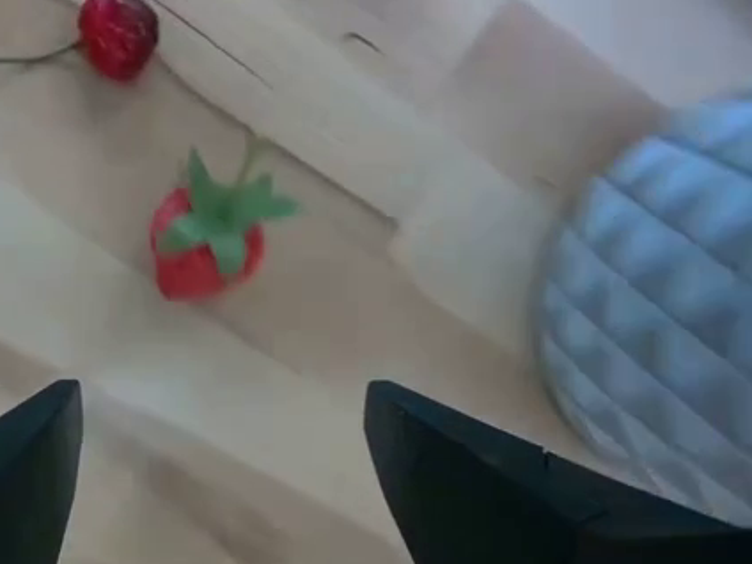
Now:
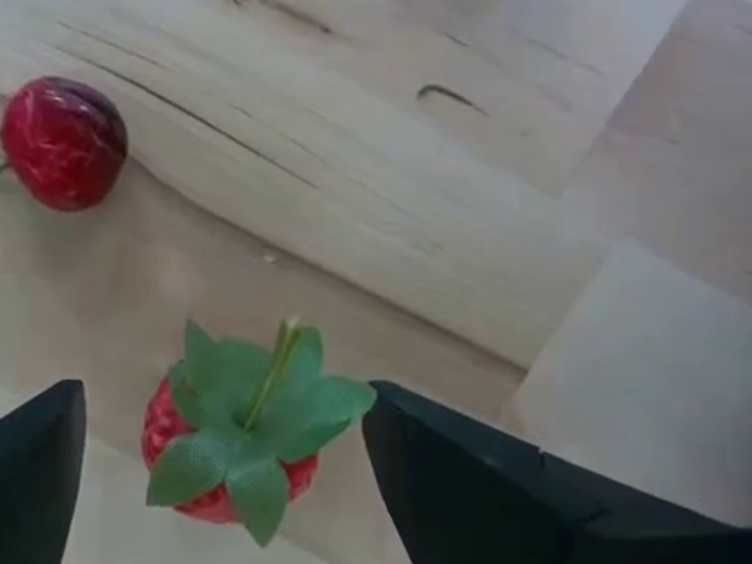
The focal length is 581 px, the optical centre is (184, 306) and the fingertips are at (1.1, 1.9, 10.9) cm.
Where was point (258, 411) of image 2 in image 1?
[231, 204]
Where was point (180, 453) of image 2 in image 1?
[178, 226]
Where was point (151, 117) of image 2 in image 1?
[171, 29]
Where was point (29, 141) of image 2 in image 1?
[101, 22]
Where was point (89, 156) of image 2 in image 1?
[137, 40]
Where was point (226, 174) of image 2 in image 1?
[216, 73]
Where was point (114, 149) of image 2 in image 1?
[151, 39]
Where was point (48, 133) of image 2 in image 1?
[115, 19]
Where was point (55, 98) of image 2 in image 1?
out of view
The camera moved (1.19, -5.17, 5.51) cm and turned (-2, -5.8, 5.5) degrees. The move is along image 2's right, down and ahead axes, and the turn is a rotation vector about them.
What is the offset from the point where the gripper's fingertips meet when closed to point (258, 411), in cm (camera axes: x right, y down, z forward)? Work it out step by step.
Same point in image 1: (231, 204)
Lens distortion: small
Corrected for the turn = (231, 204) rotated by (2, 5.8, -5.5) degrees = (280, 175)
Disparity in y = 175 - 411 = -236 px
Pixels from centre = 175 - 306 = -131 px
Depth = (focal length * move down - pixels from centre * move ahead) / disparity = (581 * (-5.17) - (-131) * 5.51) / (-236) = (-3003.77 - (-721.81)) / (-236) = -2281.96 / (-236) = 9.7 cm
Right of the camera = (x - centre x) * depth / focal length = (258 - 184) * 9.7 / 581 = 1.2 cm
Down from the camera = (y - centre y) * depth / focal length = (411 - 306) * 9.7 / 581 = 1.8 cm
Offset = (right, down, depth) - fingertips = (1.2, 1.8, 9.7) - (1.1, 1.9, 10.9) = (0.1, -0.1, -1.2) cm
Is that point where the fingertips would close? yes
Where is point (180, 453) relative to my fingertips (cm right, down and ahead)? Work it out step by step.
Same point in image 1: (178, 226)
Lens distortion: small
Corrected for the turn = (178, 226) rotated by (2, 5.8, -5.5) degrees = (228, 203)
Disparity in y = 203 - 453 = -250 px
Pixels from centre = 203 - 306 = -103 px
Depth = (focal length * move down - pixels from centre * move ahead) / disparity = (581 * (-5.17) - (-103) * 5.51) / (-250) = (-3003.77 - (-567.53)) / (-250) = -2436.24 / (-250) = 9.7 cm
Right of the camera = (x - centre x) * depth / focal length = (180 - 184) * 9.7 / 581 = -0.1 cm
Down from the camera = (y - centre y) * depth / focal length = (453 - 306) * 9.7 / 581 = 2.5 cm
Offset = (right, down, depth) - fingertips = (-0.1, 2.5, 9.7) - (1.1, 1.9, 10.9) = (-1.2, 0.6, -1.2) cm
Is that point where the fingertips would close? yes
